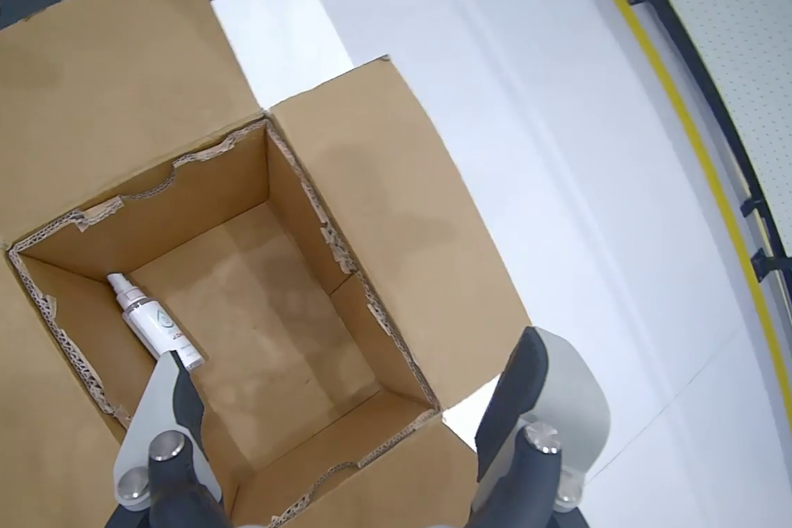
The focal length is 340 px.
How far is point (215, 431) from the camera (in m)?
0.40
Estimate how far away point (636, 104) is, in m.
1.43
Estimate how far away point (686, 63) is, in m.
1.45
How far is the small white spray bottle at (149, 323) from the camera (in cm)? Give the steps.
Actual size ≈ 3.6 cm
Endpoints: (136, 334), (165, 311)
Size in the image = √((165 - 136)² + (334 - 311)²) = 37 px
Distance from the camera = focal length × actual size / size in the image = 340 × 3.6 / 37 = 33.1 cm
